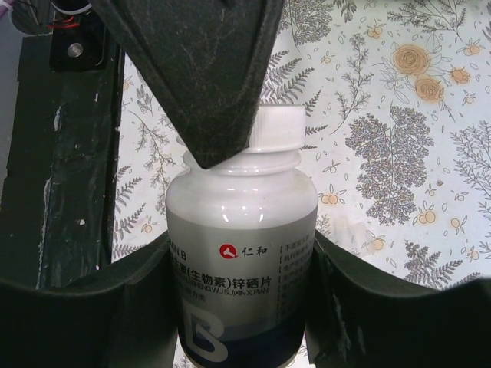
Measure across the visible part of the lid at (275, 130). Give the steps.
True size ~ 1.2 cm
Edge pixels: (275, 151), (276, 105)
Size in the image = sqrt((276 - 275)**2 + (151 - 105)**2) = 46 px
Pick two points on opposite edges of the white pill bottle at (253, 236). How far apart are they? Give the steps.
True size ~ 4.5 cm
Edge pixels: (169, 236), (313, 236)
Size in the image = 313 - 169 = 144 px
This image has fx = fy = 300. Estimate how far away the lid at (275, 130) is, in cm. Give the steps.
Depth = focal length * true size / size in the image = 300 * 1.2 / 46 = 7.8 cm
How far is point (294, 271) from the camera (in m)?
0.09
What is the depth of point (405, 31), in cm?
34.6
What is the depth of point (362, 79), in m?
0.34
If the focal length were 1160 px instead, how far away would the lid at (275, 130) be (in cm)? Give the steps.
Depth = focal length * true size / size in the image = 1160 * 1.2 / 46 = 30.3 cm
